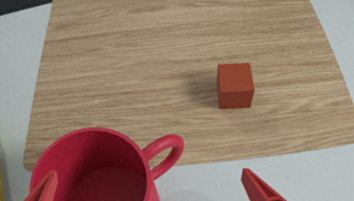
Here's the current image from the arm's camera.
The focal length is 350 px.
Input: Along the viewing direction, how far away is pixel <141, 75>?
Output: 38.1 centimeters
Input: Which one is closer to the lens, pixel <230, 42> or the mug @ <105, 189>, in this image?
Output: the mug @ <105, 189>
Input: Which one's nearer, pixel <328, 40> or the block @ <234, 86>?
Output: the block @ <234, 86>
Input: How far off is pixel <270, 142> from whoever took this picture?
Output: 33.1 centimeters
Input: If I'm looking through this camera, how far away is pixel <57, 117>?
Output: 35.7 centimeters
